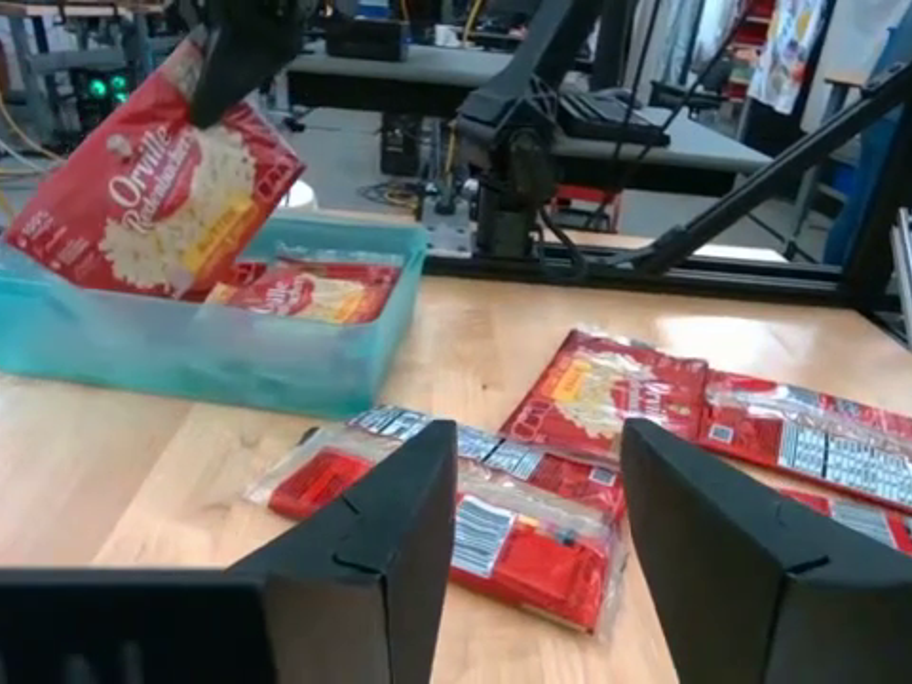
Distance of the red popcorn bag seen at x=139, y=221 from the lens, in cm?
About 34.4 centimetres
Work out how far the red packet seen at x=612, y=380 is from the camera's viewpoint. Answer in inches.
About 16.3 inches
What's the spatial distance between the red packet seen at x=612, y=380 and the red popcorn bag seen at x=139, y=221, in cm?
About 30.4 centimetres
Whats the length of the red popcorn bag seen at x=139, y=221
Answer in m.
About 0.142 metres
